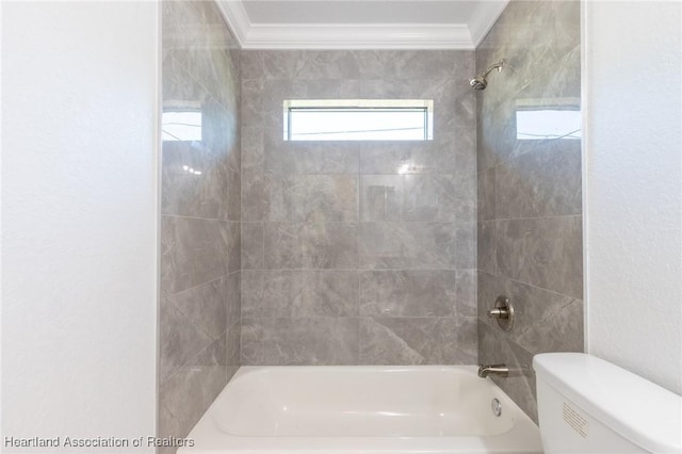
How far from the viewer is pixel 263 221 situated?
2059 mm

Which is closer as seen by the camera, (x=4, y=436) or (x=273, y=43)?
(x=4, y=436)

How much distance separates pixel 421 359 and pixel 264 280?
105 centimetres

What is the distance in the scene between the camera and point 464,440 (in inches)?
48.4

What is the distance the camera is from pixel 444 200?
6.76 feet

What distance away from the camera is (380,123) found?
6.98ft

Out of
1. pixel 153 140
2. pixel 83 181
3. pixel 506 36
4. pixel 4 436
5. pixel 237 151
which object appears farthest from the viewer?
pixel 237 151

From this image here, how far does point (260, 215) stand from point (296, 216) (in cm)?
22

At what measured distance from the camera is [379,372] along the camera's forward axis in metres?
2.01

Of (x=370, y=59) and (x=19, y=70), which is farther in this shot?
(x=370, y=59)

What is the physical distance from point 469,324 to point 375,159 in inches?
44.8

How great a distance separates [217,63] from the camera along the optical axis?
1.62m

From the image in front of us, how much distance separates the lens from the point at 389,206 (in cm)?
206

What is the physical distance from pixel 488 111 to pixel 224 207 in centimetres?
150

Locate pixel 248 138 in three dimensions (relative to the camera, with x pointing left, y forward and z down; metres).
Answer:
(0.56, 2.07, -0.54)

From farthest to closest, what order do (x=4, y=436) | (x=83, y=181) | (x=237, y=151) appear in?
1. (x=237, y=151)
2. (x=83, y=181)
3. (x=4, y=436)

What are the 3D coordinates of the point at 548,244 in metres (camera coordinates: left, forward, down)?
(-0.78, 1.29, 0.07)

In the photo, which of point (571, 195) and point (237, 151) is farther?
point (237, 151)

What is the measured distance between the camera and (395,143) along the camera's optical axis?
2.07 meters

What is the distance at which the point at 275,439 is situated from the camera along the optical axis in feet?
4.11

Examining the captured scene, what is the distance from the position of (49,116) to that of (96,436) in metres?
0.72

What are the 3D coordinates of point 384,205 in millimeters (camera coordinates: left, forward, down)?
(-260, 2057, -131)

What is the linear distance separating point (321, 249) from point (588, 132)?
1.40 metres
